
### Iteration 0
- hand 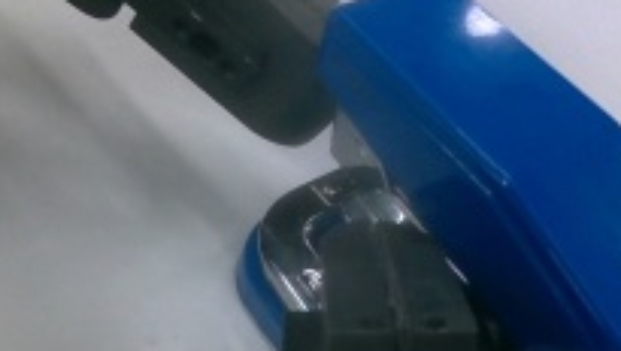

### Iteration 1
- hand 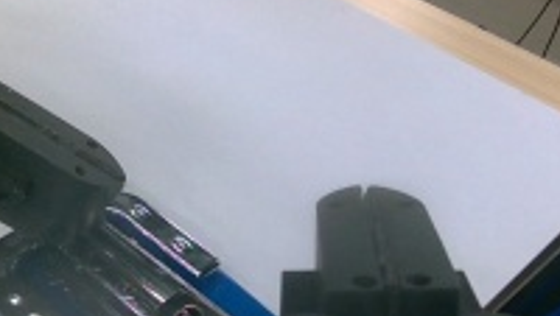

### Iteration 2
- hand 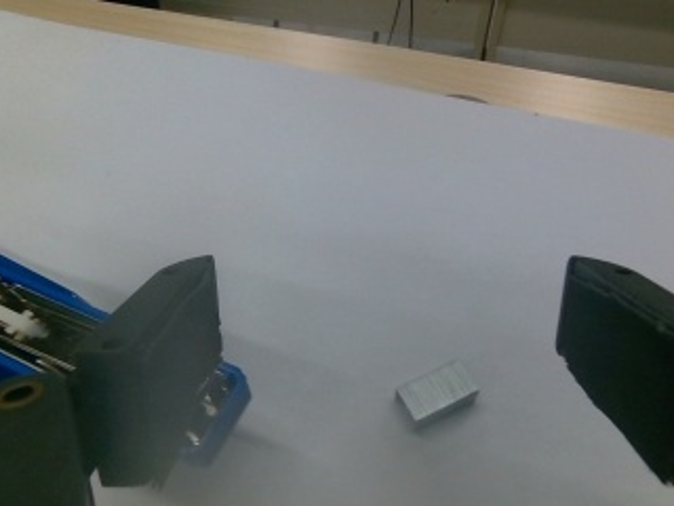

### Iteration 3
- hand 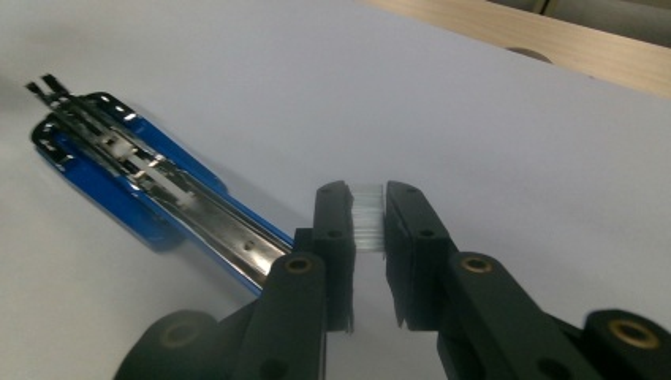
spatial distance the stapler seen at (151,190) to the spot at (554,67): 0.269m.
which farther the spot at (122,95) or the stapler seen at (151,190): The spot at (122,95).
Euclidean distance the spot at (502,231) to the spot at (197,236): 0.144m.
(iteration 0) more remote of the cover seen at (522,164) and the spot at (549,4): The spot at (549,4).
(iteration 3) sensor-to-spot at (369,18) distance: 0.288m.
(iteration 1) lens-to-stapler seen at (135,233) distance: 0.173m.
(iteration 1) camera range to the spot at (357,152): 0.248m.
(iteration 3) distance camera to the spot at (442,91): 0.232m.
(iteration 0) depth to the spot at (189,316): 0.129m.
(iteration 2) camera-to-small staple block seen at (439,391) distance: 0.148m.
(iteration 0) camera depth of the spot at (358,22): 0.099m.
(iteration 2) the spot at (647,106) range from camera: 0.305m.
